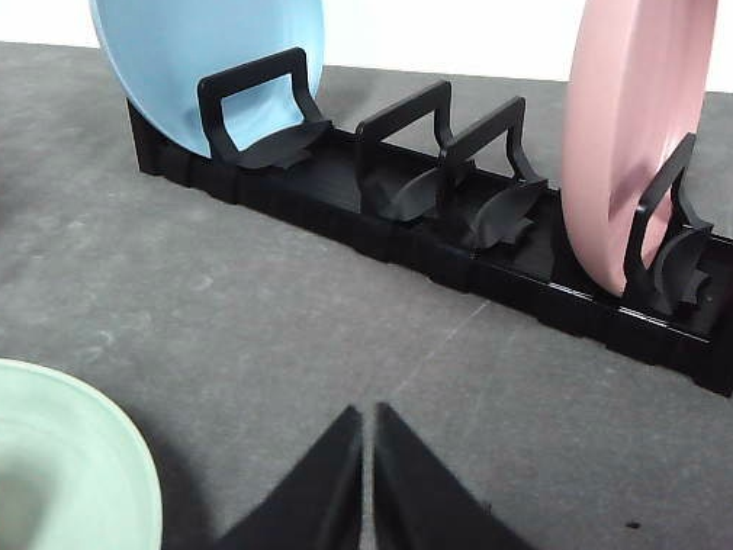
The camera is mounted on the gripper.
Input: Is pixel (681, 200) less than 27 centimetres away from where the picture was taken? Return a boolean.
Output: False
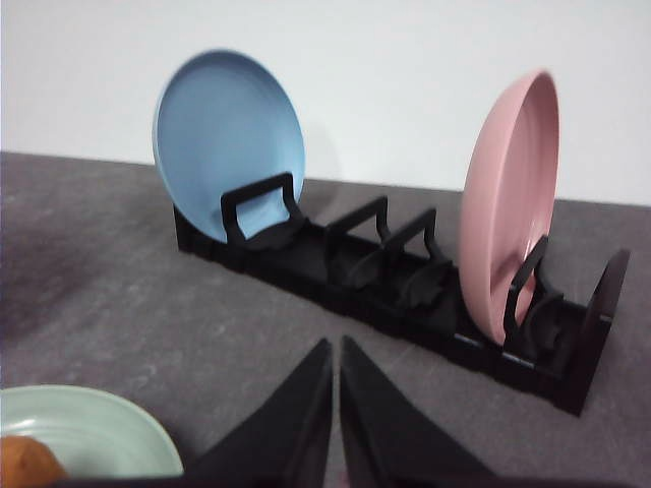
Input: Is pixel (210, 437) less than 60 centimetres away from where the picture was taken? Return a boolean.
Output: True
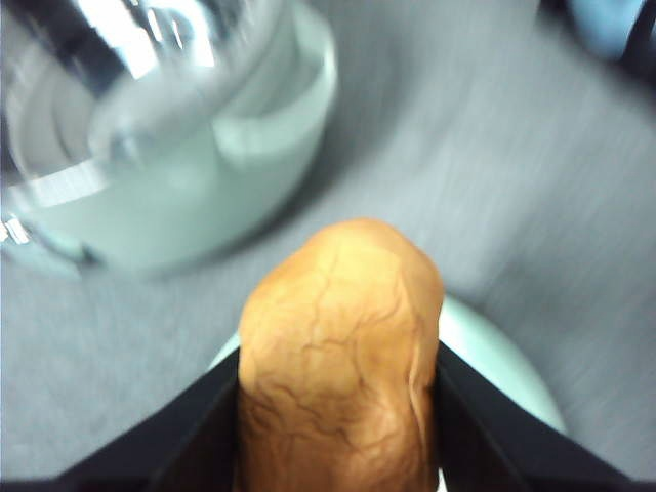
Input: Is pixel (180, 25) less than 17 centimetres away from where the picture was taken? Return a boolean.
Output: False
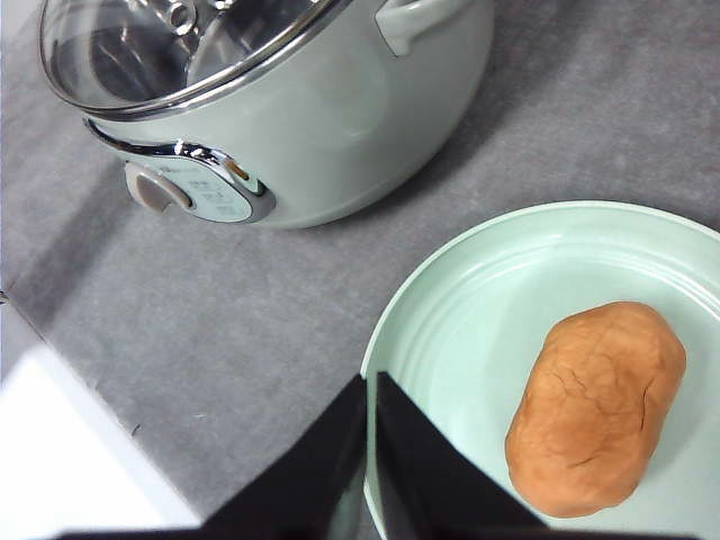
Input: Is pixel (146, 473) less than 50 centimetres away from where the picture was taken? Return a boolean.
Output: True
